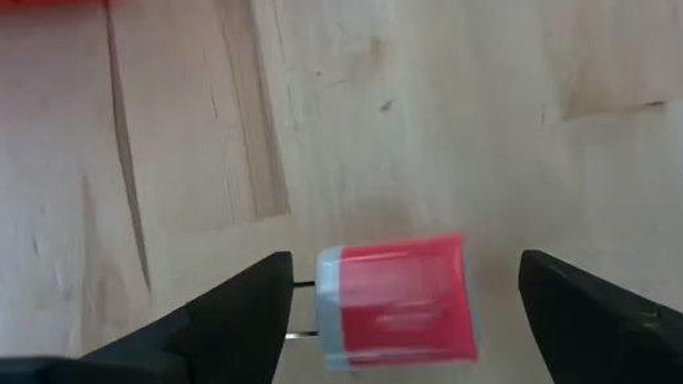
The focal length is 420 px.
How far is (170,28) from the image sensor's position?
131 mm

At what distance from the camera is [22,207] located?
12.7 cm

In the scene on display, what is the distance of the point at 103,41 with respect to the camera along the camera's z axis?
13.1 cm

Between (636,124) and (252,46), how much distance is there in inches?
4.71

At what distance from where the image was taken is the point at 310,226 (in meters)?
0.123

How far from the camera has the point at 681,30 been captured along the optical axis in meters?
0.125

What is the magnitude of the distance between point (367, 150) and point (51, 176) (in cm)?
9.2

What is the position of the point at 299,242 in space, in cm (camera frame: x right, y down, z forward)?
(-1.2, 1.4, 12.3)

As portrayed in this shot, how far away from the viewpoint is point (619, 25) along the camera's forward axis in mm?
126

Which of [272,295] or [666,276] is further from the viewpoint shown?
[666,276]

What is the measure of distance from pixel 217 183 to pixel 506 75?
0.303 ft

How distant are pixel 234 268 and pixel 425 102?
0.074 meters

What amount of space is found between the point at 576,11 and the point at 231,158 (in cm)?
11.6

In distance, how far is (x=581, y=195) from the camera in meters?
0.121

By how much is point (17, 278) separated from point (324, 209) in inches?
3.49

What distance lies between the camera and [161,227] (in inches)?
4.92

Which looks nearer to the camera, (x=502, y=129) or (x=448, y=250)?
(x=448, y=250)

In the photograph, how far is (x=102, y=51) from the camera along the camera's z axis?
0.131 m

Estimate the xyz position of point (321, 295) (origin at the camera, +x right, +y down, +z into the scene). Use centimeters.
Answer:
(-0.4, 2.4, 9.7)

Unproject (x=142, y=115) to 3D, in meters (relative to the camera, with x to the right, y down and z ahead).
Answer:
(-0.058, -0.023, 0.129)
